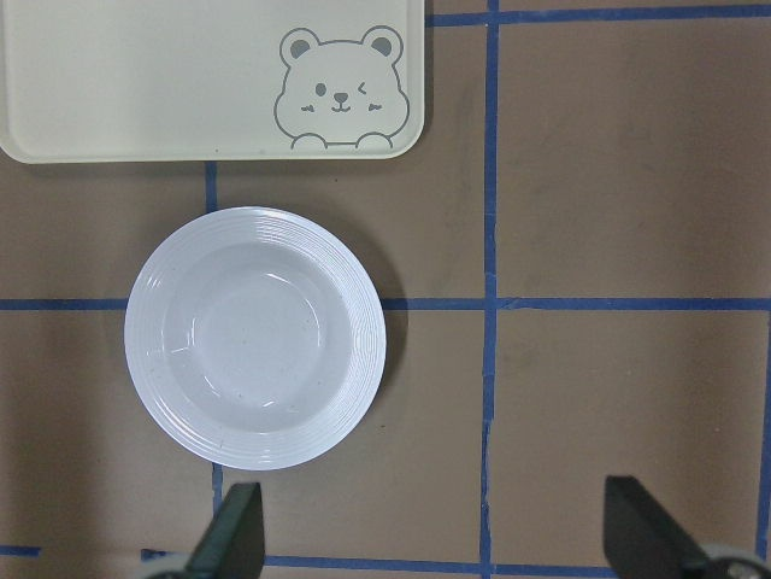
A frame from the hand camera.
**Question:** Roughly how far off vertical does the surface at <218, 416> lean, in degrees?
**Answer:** roughly 59°

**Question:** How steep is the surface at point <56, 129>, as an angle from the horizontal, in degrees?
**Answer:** roughly 1°

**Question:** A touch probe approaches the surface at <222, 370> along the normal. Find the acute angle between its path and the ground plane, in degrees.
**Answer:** roughly 78°

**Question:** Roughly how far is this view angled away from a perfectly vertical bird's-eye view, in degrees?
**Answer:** roughly 7°

